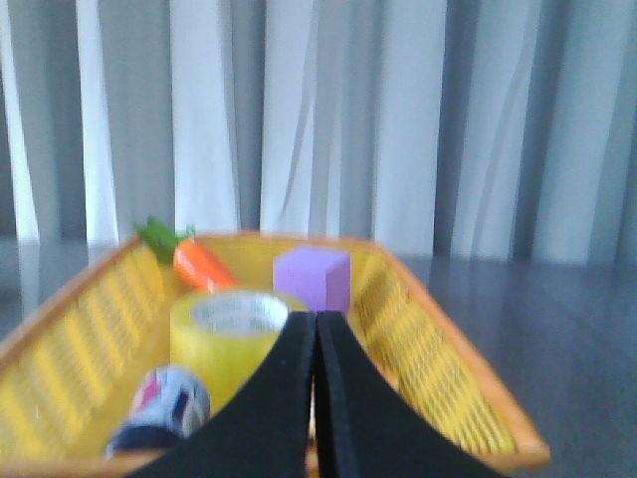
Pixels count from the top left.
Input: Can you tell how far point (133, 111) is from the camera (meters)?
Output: Approx. 0.730 meters
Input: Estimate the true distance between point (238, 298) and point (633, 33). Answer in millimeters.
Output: Approx. 668 millimeters
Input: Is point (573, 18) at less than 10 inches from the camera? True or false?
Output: False
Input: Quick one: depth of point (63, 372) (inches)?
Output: Approx. 12.5 inches
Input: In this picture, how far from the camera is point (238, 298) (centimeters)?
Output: Approx. 43.4 centimeters
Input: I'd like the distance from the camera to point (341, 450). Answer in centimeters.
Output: Approx. 6.2 centimeters
